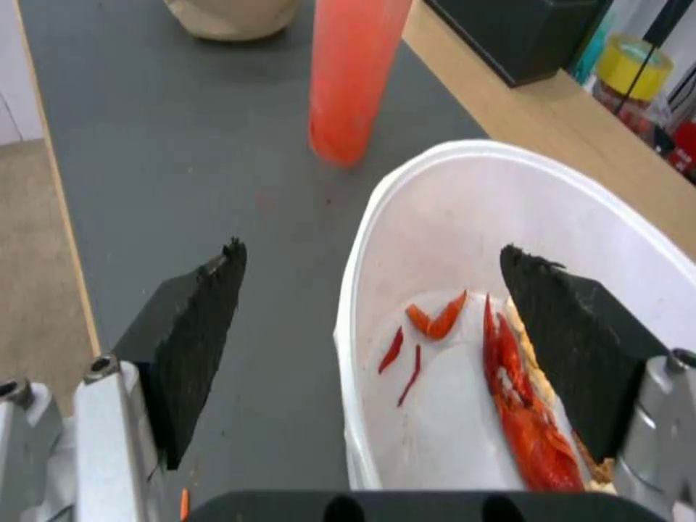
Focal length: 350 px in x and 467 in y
[request] How far into the scene is the point at (164, 457), counting from the camera, in centimetres? Roughly is fine. Leave out the unit.
[reply] 8
[request] Is the point at (497, 164) farther from the camera than the point at (312, 113), or is it the other way around?
[reply] point at (312, 113)
[request] How far off is the point at (183, 383) from whoever took this picture, in centimetres? Roughly is fine. Leave out the unit.
[reply] 9
[request] Say whether the point at (281, 222) sits closer to the lens than the point at (668, 463) does. Return a boolean.
[reply] false
[request] Between the point at (312, 113) and the point at (281, 222), what's the distance, in centimetres? Roughly is fine. Leave out the unit.
[reply] 8
[request] How far do you reckon the point at (497, 164) is from the point at (183, 383), in centimetres? Roughly is fine. Leave out the unit.
[reply] 20
[request] does the point at (32, 233) exceed 73cm in distance from the camera
Return a boolean.
[reply] true
